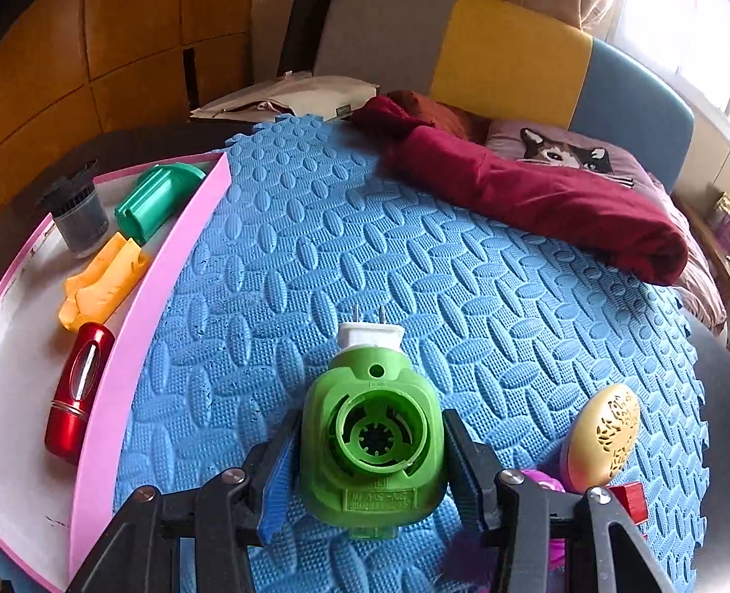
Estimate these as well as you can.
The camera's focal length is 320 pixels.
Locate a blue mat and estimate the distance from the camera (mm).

column 429, row 282, 184 mm

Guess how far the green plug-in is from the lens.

Approx. 92 mm.

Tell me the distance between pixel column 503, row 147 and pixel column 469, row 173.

Approx. 447 mm.

